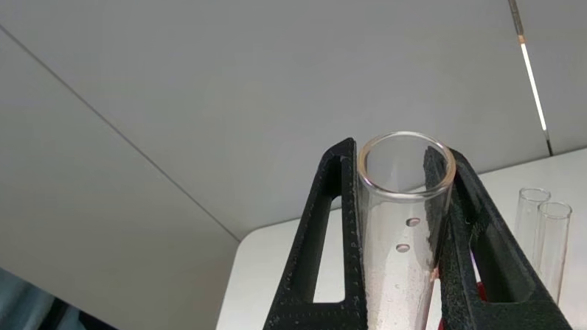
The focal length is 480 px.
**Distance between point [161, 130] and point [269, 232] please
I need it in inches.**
7.4

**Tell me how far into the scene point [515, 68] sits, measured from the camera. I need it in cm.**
39.3

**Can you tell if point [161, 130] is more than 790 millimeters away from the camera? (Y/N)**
N.

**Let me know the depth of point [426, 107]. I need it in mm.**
444

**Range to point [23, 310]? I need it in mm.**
978

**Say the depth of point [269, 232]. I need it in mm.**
623

